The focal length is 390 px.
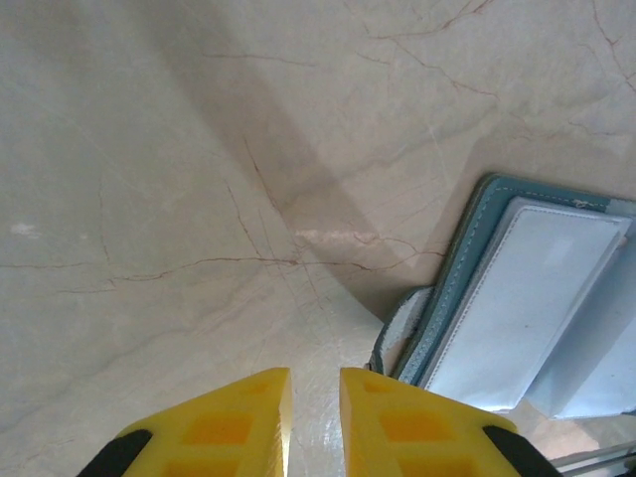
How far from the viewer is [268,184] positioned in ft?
0.317

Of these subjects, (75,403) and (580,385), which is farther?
(580,385)

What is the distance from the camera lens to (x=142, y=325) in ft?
0.342

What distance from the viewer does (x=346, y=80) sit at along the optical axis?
9.0cm

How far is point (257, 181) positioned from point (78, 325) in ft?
0.193

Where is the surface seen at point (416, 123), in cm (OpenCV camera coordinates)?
(2.7, -3.0, 10.2)

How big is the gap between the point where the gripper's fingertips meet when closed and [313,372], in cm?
4.4

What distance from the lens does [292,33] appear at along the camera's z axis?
0.082m

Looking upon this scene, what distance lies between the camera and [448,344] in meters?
0.138

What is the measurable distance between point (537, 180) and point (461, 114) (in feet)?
0.134

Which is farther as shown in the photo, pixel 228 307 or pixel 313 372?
pixel 313 372

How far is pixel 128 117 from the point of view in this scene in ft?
0.261

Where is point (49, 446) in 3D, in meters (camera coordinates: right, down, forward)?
(-0.078, 0.061, 0.114)

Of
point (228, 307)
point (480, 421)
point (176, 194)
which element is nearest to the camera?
point (480, 421)

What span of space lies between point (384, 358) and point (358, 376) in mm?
61

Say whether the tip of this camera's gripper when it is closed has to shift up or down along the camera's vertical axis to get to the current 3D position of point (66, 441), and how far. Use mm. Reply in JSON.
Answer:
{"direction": "down", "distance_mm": 25}

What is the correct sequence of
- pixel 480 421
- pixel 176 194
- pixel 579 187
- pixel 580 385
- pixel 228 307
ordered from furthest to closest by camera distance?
1. pixel 580 385
2. pixel 579 187
3. pixel 228 307
4. pixel 176 194
5. pixel 480 421

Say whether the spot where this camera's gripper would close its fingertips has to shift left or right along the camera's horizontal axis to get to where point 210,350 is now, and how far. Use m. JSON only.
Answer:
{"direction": "left", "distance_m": 0.031}

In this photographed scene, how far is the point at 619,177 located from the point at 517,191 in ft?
0.167

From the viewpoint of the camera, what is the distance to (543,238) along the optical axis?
12.6 cm

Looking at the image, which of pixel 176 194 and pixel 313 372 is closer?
pixel 176 194

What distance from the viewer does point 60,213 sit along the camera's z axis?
0.276 ft

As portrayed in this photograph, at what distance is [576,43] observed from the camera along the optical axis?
0.346 feet

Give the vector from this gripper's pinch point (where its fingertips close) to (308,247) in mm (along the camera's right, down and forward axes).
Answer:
(-2, -33, 17)

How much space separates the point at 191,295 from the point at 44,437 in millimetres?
62

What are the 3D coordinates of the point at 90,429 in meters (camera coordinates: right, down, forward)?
(-0.066, 0.057, 0.116)

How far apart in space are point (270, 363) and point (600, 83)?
13.2 cm
